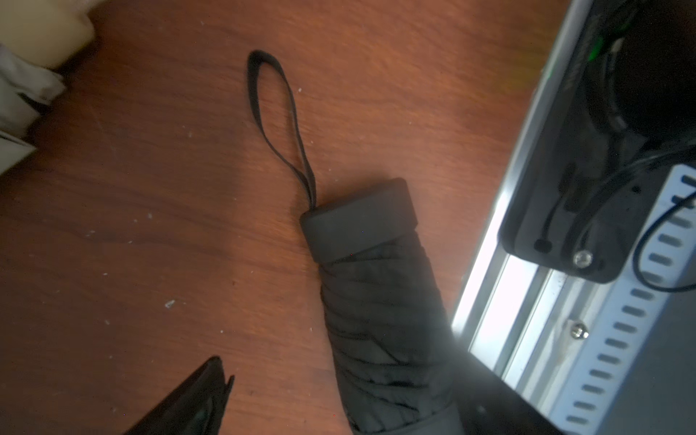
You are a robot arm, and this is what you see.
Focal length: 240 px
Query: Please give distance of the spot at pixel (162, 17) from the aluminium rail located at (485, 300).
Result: approximately 216 mm
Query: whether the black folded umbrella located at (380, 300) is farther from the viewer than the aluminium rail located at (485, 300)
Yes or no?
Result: no
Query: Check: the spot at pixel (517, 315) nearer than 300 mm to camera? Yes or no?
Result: yes
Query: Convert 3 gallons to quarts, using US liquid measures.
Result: 12 quarts
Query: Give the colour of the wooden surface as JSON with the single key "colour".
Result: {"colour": "brown"}
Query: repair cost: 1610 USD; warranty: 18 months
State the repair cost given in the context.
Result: 1610 USD
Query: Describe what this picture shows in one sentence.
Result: A folded umbrella with a wrist strap lies on a wooden surface beside a metal frame with a dark plate and cables, with dark gripper tips at the bottom edge.
